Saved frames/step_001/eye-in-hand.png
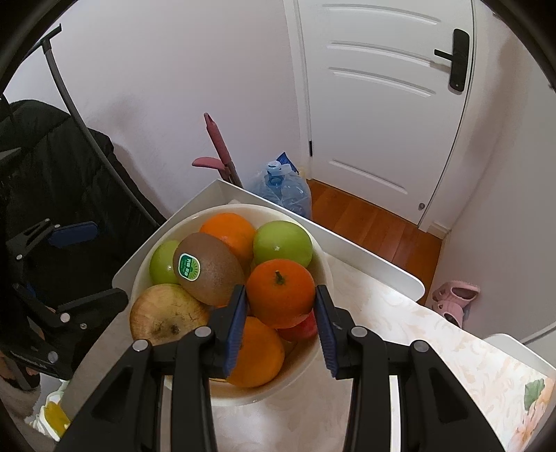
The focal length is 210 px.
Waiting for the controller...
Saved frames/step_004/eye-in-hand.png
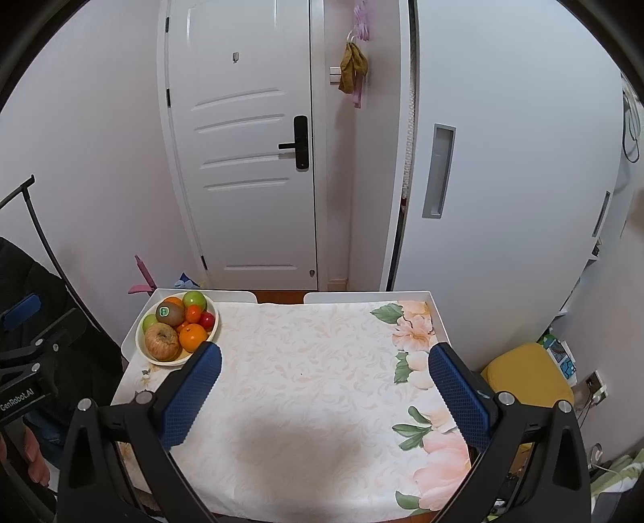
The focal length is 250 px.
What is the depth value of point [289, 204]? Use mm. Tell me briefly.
Depth: 1282 millimetres.

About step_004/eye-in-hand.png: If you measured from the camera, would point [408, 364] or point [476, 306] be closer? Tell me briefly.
Point [408, 364], I think.

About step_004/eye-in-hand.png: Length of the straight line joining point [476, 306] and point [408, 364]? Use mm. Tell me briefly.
~414 millimetres

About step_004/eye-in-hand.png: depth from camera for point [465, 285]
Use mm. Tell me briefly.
I'd estimate 599 millimetres.

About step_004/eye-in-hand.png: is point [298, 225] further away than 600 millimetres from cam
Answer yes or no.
Yes.

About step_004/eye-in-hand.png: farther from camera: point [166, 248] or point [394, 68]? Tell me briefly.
Point [166, 248], by depth.

